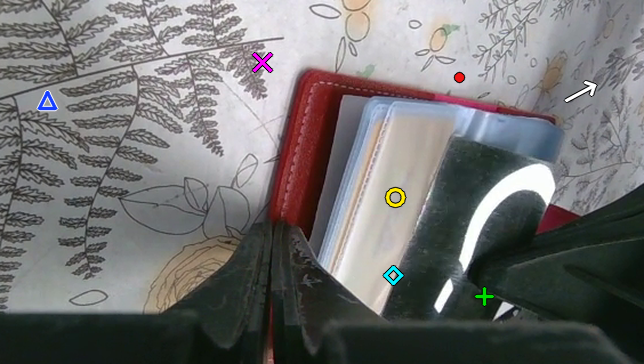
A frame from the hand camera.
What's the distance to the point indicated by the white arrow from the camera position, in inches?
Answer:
10.4 in
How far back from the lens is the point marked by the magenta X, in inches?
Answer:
5.0 in
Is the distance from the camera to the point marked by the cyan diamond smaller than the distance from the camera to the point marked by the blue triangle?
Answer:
nope
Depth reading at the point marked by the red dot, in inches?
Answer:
7.3 in
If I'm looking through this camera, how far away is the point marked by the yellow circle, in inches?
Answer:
6.7 in
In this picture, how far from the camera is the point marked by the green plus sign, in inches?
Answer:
8.7 in
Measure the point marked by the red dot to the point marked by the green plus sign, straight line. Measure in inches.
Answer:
3.8 in
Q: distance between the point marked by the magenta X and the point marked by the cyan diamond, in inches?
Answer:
4.1 in
